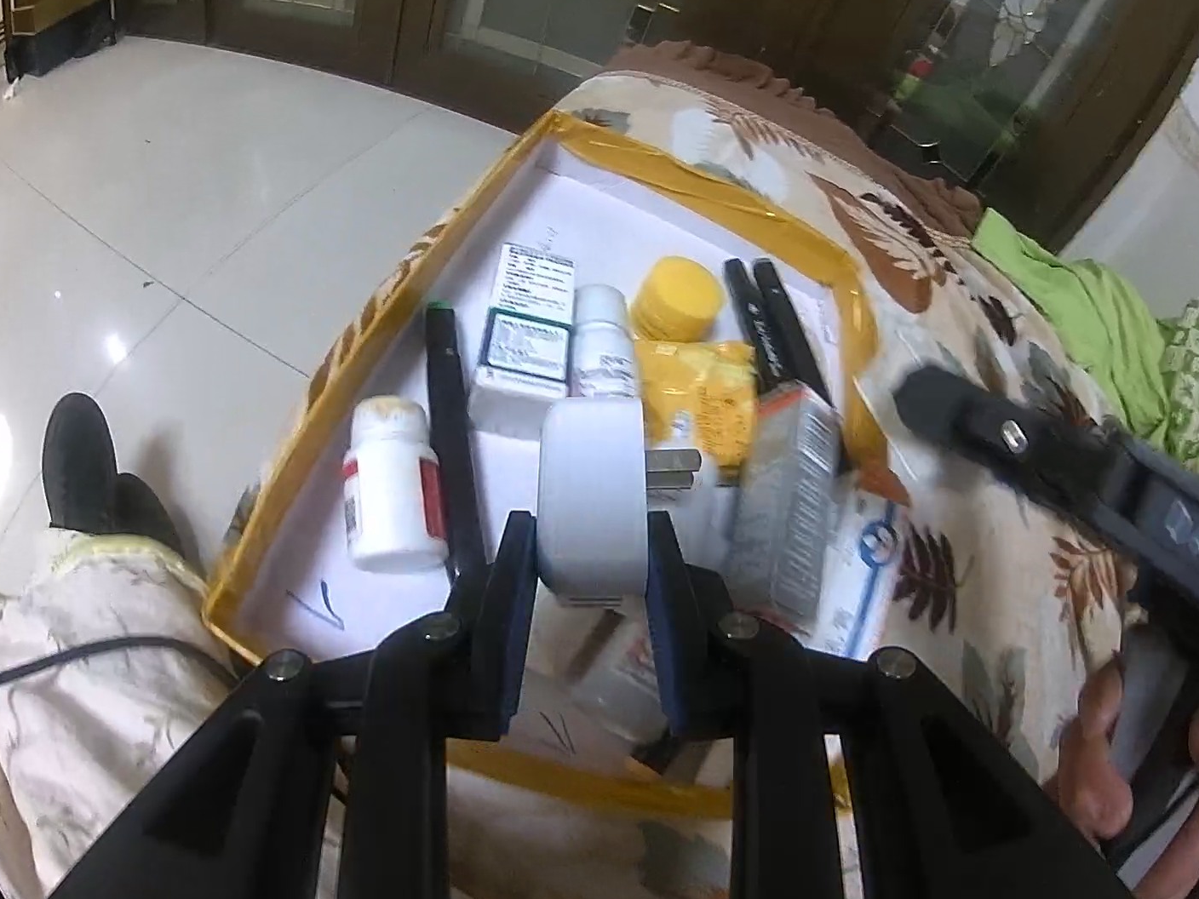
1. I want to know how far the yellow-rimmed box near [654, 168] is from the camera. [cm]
30.6 cm.
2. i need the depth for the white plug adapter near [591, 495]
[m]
0.112 m.
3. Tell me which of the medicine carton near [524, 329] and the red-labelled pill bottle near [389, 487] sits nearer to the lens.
The red-labelled pill bottle.
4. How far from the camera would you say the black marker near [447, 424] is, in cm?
19.5 cm.
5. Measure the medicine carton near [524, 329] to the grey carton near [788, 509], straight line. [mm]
120 mm.
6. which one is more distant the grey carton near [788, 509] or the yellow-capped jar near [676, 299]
The yellow-capped jar.
